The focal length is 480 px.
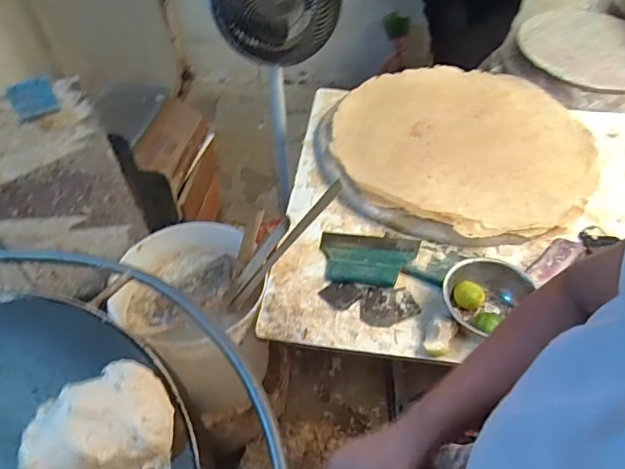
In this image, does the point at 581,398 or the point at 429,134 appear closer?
the point at 581,398

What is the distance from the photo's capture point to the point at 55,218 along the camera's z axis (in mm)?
971

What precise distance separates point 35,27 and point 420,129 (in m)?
1.160

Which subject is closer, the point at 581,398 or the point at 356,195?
the point at 581,398

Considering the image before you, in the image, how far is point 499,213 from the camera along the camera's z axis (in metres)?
0.952

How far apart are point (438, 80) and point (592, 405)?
1170mm

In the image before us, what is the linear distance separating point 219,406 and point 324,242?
42.3cm

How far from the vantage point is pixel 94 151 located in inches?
36.94

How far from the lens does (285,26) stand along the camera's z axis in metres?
1.063

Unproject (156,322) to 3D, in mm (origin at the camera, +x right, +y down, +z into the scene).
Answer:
(-295, 168, 929)

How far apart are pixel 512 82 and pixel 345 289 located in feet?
2.599

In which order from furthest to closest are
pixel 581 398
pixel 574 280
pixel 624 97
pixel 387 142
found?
pixel 624 97 > pixel 387 142 > pixel 574 280 > pixel 581 398

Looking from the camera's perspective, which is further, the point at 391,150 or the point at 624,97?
the point at 624,97

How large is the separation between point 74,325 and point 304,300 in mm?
370

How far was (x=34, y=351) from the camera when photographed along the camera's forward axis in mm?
600

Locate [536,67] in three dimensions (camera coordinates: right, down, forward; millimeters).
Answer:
(877, -653, 1819)

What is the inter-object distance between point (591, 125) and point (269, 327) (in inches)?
37.97

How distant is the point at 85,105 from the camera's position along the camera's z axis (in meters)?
0.894

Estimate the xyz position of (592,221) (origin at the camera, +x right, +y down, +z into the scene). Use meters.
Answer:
(0.582, -0.028, 0.960)

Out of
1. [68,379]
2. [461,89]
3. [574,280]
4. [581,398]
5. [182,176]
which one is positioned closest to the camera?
[581,398]

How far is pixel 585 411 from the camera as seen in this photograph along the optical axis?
237mm

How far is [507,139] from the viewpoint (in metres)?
1.122

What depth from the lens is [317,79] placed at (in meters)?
2.458
